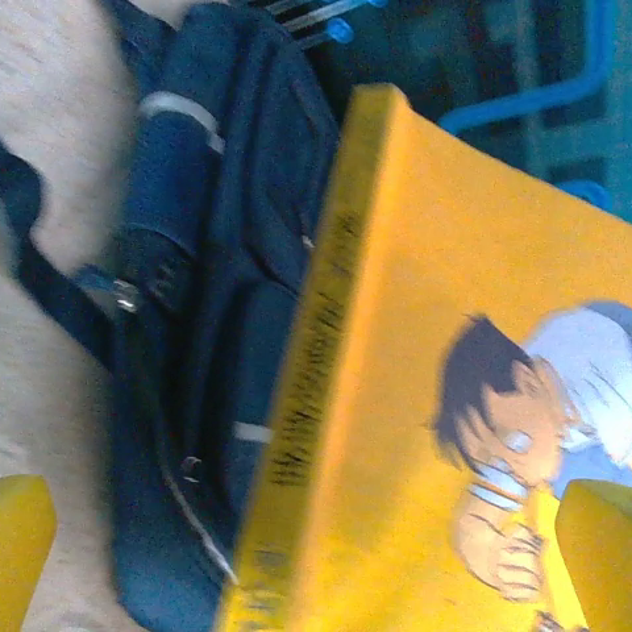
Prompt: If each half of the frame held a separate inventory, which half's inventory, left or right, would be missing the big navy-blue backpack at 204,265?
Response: right

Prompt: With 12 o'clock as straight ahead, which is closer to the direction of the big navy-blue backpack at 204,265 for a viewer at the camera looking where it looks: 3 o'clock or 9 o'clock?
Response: 9 o'clock

